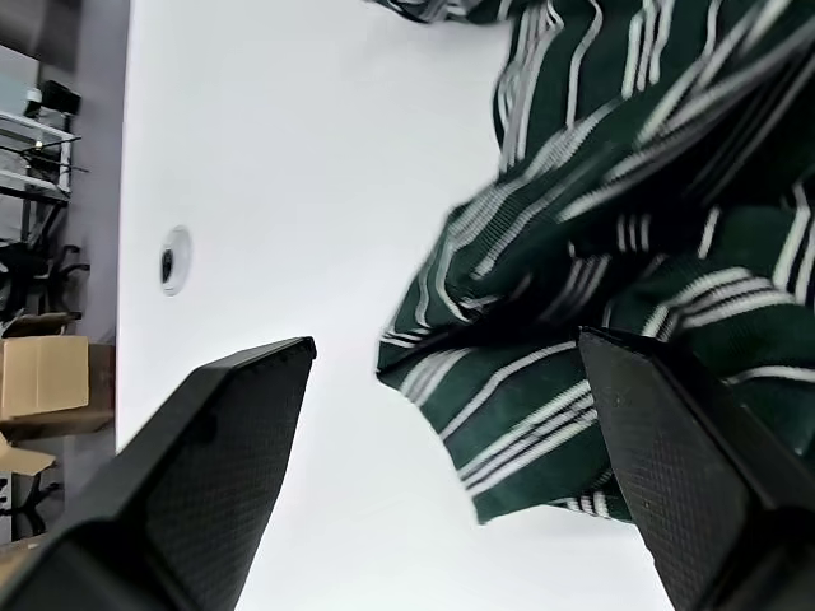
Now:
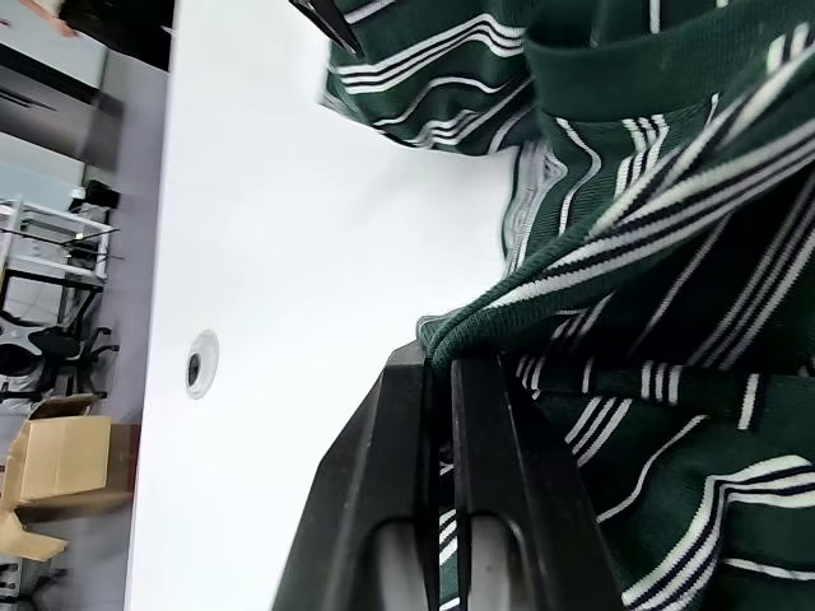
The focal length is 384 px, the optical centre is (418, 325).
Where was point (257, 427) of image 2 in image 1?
[235, 320]
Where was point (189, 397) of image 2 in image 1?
[163, 294]
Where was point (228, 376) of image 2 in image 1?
[203, 272]
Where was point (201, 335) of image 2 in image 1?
[174, 231]
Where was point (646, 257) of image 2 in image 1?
moved
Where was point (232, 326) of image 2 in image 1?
[205, 220]
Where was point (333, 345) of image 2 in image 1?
[310, 234]
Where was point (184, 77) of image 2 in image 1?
out of view
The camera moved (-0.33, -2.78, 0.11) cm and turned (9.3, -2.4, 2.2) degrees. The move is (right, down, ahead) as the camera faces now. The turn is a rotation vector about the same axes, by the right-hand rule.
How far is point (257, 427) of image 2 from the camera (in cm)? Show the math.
Match in image 1: (235, 320)
Lens distortion: small
Without the rotation = (235, 320) rotated by (-9.3, 2.4, -2.2) degrees = (253, 389)
Shift in y = 389 - 427 = -38 px
Pixels from centre = 389 - 325 = 64 px
Depth = (focal length * move down - pixels from centre * move ahead) / shift = (384 * (-2.78) - 64 * 0.11) / (-38) = (-1067.52 - 7.04) / (-38) = -1074.56 / (-38) = 28.3 cm
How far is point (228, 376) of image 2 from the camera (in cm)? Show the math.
Match in image 1: (203, 272)
Lens distortion: small
Without the rotation = (203, 272) rotated by (-9.3, 2.4, -2.2) degrees = (225, 343)
Shift in y = 343 - 376 = -33 px
Pixels from centre = 343 - 325 = 18 px
Depth = (focal length * move down - pixels from centre * move ahead) / shift = (384 * (-2.78) - 18 * 0.11) / (-33) = (-1067.52 - 1.98) / (-33) = -1069.5 / (-33) = 32.4 cm
